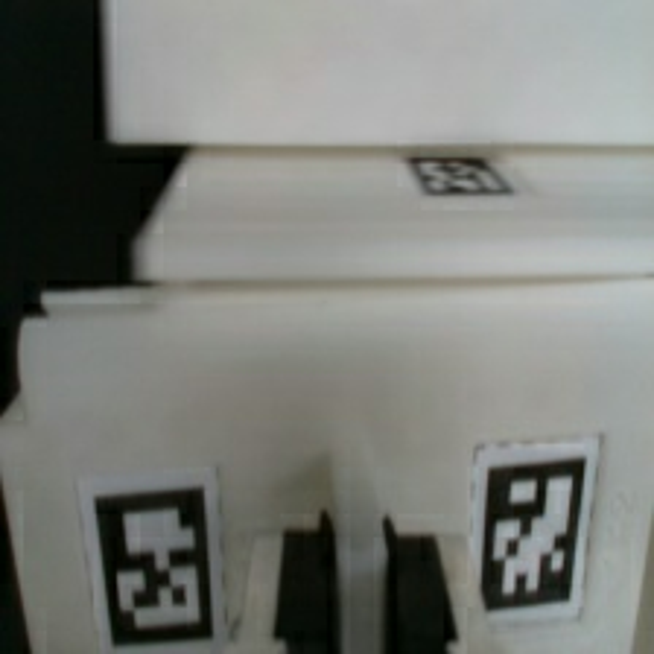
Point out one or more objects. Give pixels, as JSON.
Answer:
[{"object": "box", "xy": [322, 351]}]

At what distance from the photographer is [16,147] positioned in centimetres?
12.8

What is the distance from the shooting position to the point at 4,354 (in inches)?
5.50

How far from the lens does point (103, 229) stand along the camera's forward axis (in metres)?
0.134

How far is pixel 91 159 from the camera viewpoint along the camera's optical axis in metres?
0.131

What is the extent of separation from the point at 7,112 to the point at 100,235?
2.9cm

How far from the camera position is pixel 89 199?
5.24 inches

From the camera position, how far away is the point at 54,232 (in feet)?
0.441

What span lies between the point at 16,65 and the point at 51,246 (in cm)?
2.9

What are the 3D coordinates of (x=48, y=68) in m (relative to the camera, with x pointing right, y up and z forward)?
(-0.076, 0.038, 0.125)

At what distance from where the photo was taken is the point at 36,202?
13.2 centimetres

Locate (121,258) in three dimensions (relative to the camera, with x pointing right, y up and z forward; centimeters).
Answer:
(-6.1, 1.0, 13.5)

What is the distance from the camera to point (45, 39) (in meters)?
0.123

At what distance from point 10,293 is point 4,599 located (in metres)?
0.063
